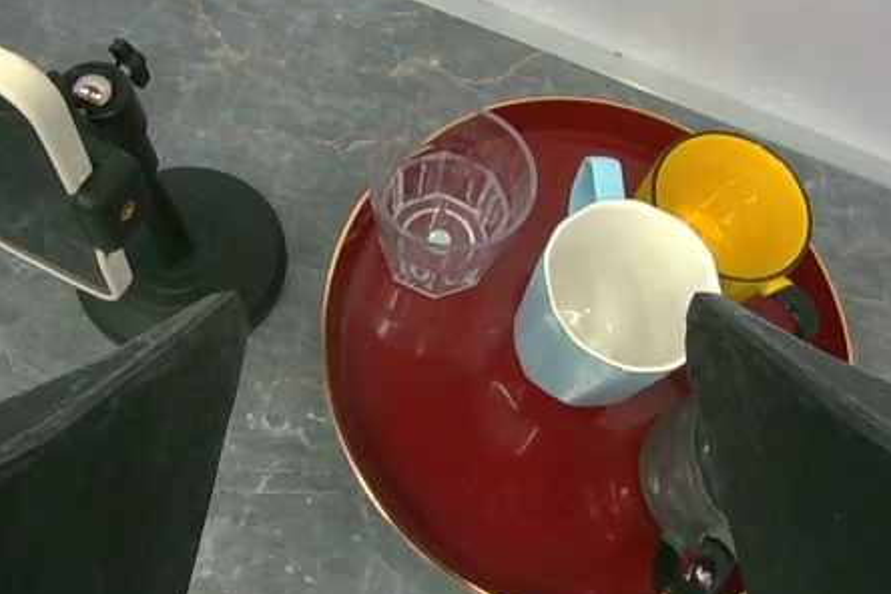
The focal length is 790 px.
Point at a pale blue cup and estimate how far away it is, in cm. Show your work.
Location: (623, 265)
Edge pixels: (572, 403), (657, 210)
Apparent size = √((657 − 572)² + (403 − 210)²) = 211 px
Physical size ≈ 10.6 cm
Distance from the camera = focal length × physical size / apparent size = 790 × 10.6 / 211 = 39.7 cm
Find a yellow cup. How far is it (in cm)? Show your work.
Location: (729, 185)
Edge pixels: (677, 143), (792, 269)
Apparent size = √((792 − 677)² + (269 − 143)²) = 171 px
Physical size ≈ 8.7 cm
Distance from the camera = focal length × physical size / apparent size = 790 × 8.7 / 171 = 40.2 cm
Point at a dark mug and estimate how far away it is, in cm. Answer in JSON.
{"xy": [693, 564], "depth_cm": 33.5}
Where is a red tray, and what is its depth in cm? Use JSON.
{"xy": [506, 484], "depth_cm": 41.1}
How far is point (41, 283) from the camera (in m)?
0.42
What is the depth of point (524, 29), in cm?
55.9
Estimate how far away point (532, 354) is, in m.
0.39
